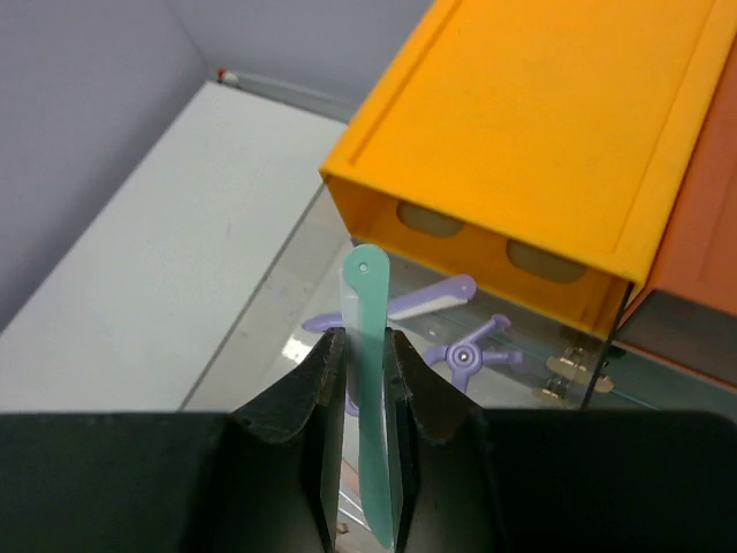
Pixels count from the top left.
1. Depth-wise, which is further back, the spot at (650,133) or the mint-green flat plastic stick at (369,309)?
spot at (650,133)
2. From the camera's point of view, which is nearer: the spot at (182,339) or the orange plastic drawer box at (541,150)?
orange plastic drawer box at (541,150)
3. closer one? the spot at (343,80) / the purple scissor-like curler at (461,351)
purple scissor-like curler at (461,351)
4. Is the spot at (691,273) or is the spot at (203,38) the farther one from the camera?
spot at (203,38)
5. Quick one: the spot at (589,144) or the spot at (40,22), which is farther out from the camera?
spot at (40,22)
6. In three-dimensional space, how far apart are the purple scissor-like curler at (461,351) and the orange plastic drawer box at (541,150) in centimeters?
11
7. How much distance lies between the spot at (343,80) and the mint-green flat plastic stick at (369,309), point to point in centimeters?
48
